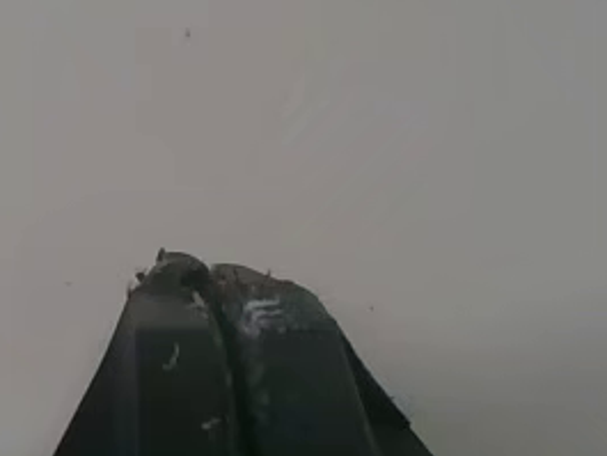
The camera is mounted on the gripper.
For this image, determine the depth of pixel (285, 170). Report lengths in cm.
12 cm
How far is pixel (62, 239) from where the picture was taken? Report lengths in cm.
11 cm
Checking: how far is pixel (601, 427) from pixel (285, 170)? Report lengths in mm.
48 mm
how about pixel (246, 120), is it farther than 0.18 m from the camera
No
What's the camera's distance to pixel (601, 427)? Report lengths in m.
0.11 m
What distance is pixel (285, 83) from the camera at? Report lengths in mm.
131 mm
